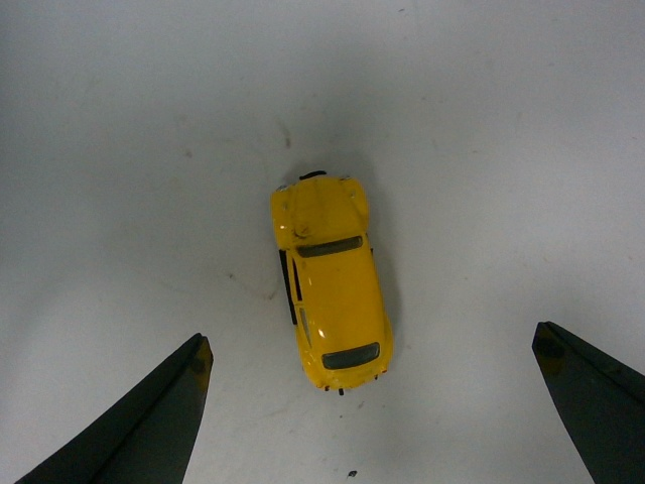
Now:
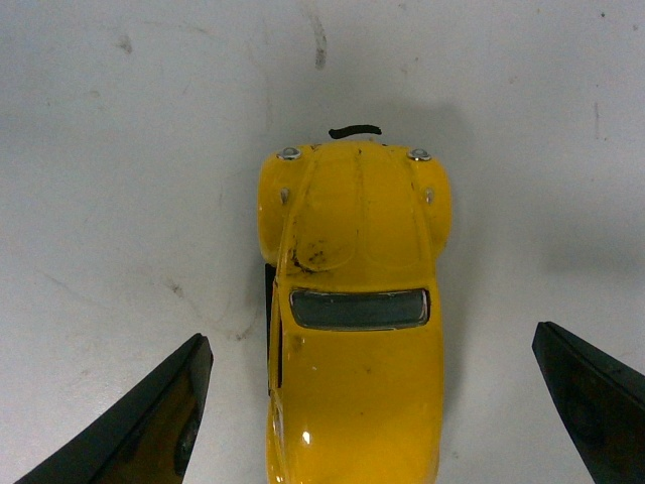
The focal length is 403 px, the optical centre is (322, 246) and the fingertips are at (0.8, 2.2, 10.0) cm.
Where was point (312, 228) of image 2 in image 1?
[300, 218]
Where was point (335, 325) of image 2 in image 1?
[320, 255]
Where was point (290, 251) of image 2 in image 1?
[292, 230]
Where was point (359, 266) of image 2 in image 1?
[325, 230]
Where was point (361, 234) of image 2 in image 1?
[324, 217]
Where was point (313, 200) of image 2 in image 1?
[299, 205]
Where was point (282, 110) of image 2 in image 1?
[273, 171]
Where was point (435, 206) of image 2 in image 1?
[357, 198]
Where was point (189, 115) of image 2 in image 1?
[226, 182]
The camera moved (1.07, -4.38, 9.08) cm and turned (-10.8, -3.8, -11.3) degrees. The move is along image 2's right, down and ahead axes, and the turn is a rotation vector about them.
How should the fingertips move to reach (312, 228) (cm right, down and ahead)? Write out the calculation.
Same point in image 1: (300, 218)
Lens distortion: small
With the camera's turn undone = (300, 218) rotated by (10.8, 3.8, 11.3) degrees = (340, 139)
Parallax in y = 139 - 228 = -89 px
Pixels from centre = 139 - 246 = -107 px
Depth = (focal length · move down - pixels from centre · move ahead) / parallax = (403 · (-4.38) - (-107) · 9.08) / (-89) = (-1765.14 - (-971.56)) / (-89) = -793.58 / (-89) = 8.9 cm
Right of the camera = (x - centre x) · depth / focal length = (312 - 322) · 8.9 / 403 = -0.2 cm
Down from the camera = (y - centre y) · depth / focal length = (228 - 246) · 8.9 / 403 = -0.4 cm
Offset = (right, down, depth) - fingertips = (-0.2, -0.4, 8.9) - (0.8, 2.2, 10.0) = (-1.0, -2.6, -1.1) cm
Between the fingers? no
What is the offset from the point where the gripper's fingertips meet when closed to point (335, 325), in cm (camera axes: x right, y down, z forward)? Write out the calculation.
Same point in image 1: (320, 255)
Lens distortion: small
With the camera's turn undone = (320, 255) rotated by (10.8, 3.8, 11.3) degrees = (353, 181)
Parallax in y = 181 - 325 = -144 px
Pixels from centre = 181 - 246 = -65 px
Depth = (focal length · move down - pixels from centre · move ahead) / parallax = (403 · (-4.38) - (-65) · 9.08) / (-144) = (-1765.14 - (-590.2)) / (-144) = -1174.94 / (-144) = 8.2 cm
Right of the camera = (x - centre x) · depth / focal length = (335 - 322) · 8.2 / 403 = 0.3 cm
Down from the camera = (y - centre y) · depth / focal length = (325 - 246) · 8.2 / 403 = 1.6 cm
Offset = (right, down, depth) - fingertips = (0.3, 1.6, 8.2) - (0.8, 2.2, 10.0) = (-0.5, -0.6, -1.8) cm
Between the fingers? maybe
